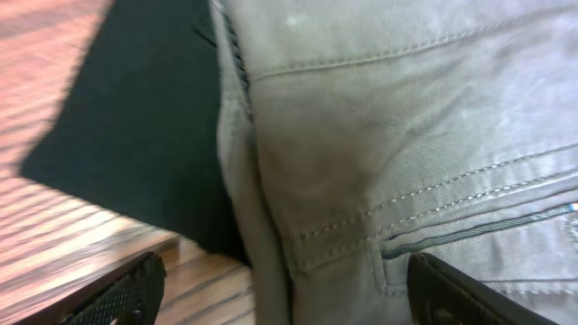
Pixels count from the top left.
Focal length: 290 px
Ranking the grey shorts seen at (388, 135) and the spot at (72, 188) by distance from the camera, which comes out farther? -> The grey shorts seen at (388, 135).
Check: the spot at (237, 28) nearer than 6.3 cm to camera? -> No.
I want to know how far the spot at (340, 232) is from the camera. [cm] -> 12.3 cm.
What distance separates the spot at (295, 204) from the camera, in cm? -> 12.1 cm.
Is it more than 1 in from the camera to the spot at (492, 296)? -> Yes.
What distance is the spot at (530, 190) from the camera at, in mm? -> 138 mm.
